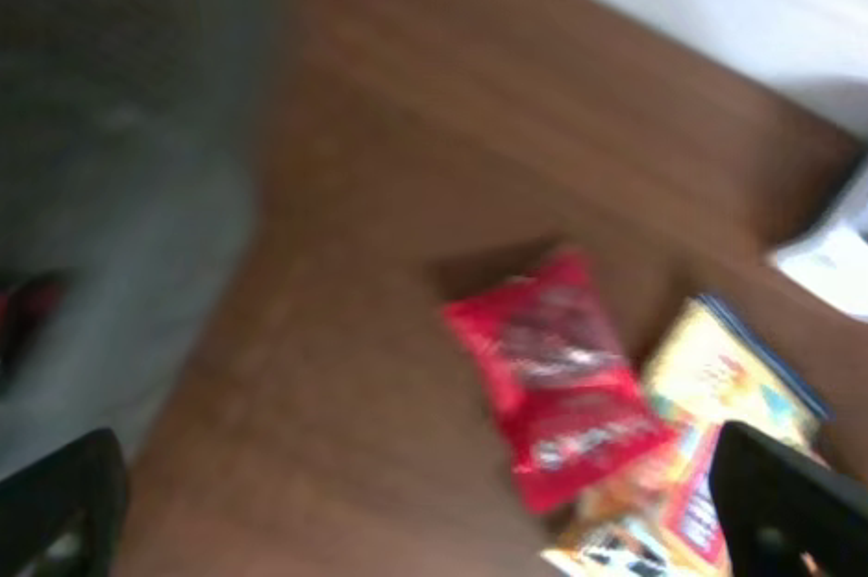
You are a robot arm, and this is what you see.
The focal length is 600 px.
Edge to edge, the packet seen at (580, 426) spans 9.8cm.
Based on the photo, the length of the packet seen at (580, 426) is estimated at 14.4cm.
